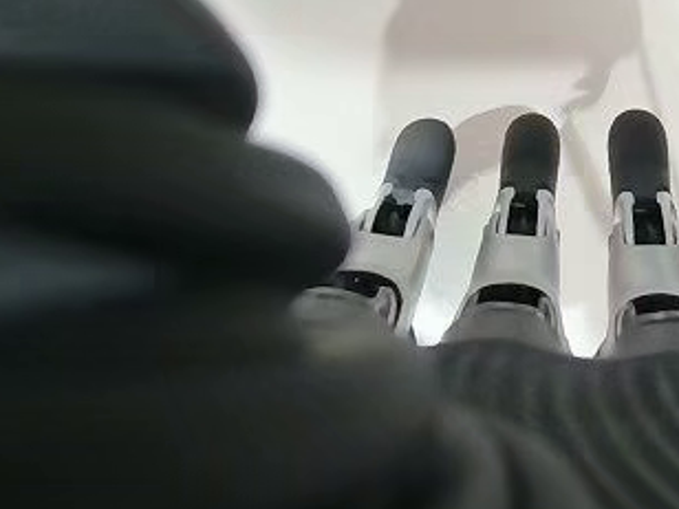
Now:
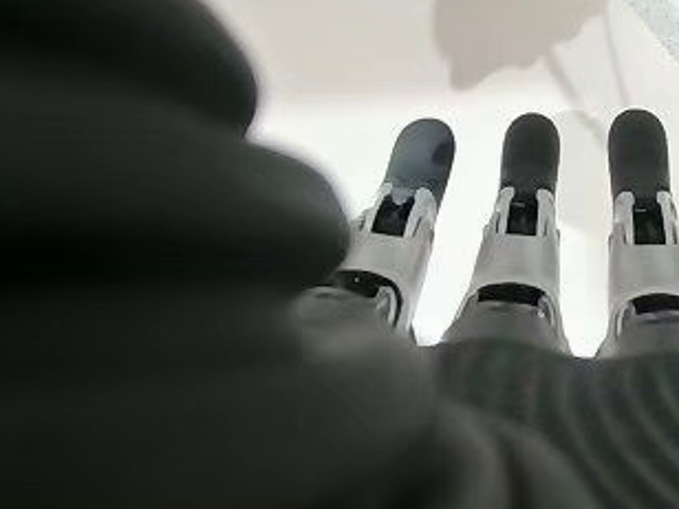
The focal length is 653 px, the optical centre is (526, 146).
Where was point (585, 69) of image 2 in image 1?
[657, 41]
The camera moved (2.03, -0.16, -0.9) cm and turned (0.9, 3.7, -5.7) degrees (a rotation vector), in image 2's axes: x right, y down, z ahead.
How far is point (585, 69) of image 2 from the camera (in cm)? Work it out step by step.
Match in image 1: (657, 41)
Lens distortion: small
With the camera's turn undone = (657, 41) rotated by (-0.9, -3.7, 5.7) degrees = (623, 64)
Disparity in x = 623 - 585 = 38 px
Pixels from centre = 623 - 526 = 97 px
Depth = (focal length * move right - pixels from centre * move ahead) / disparity = (653 * 2.03 - 97 * (-0.9)) / 38 = (1325.59 - (-87.3)) / 38 = 1412.89 / 38 = 37.2 cm
